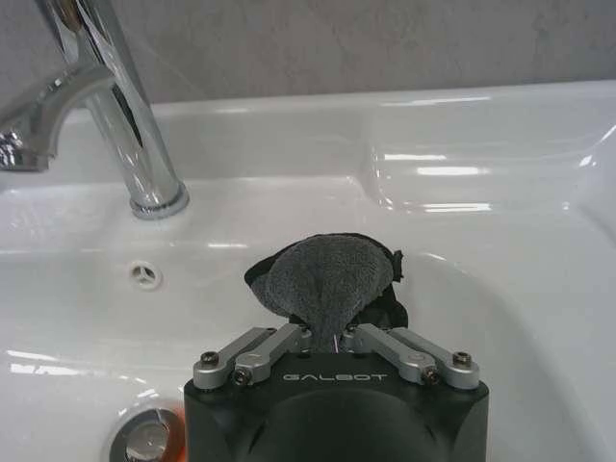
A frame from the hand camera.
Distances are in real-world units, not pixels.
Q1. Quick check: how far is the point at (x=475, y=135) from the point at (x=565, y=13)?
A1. 10.4 centimetres

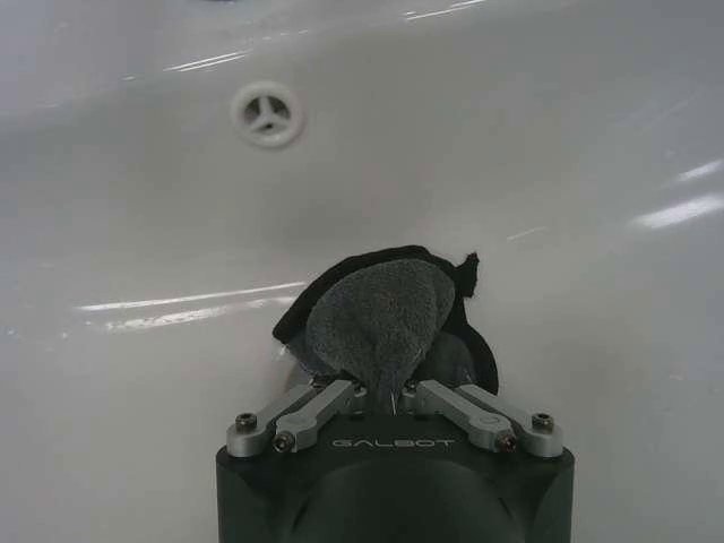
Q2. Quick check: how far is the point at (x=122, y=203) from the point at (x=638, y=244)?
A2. 25.9 centimetres

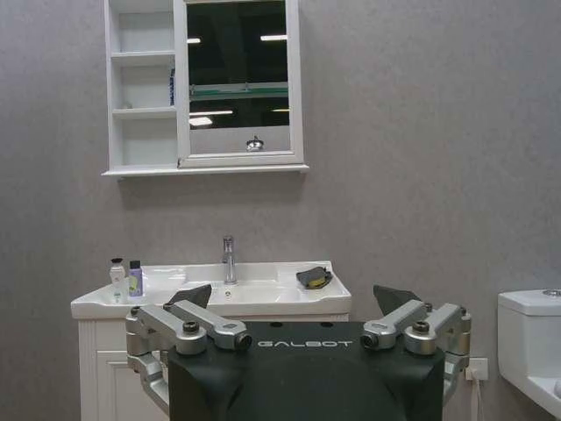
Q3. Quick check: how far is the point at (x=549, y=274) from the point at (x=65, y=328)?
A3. 200.1 centimetres

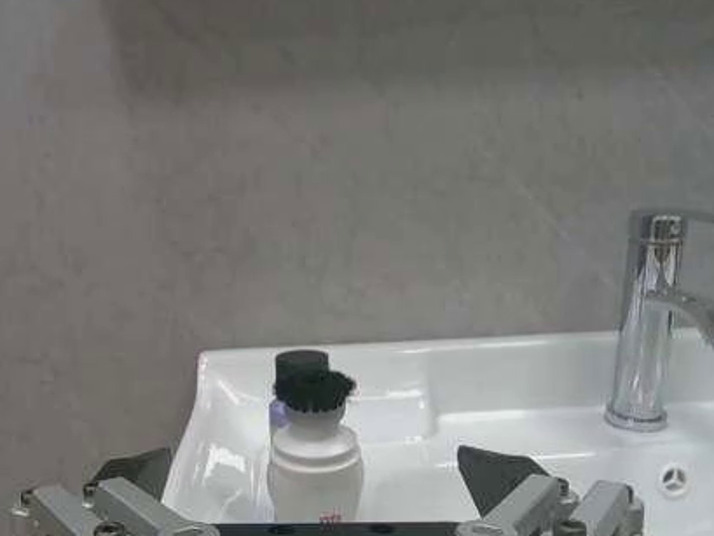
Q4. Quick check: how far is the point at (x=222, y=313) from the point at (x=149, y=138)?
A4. 17.4 centimetres

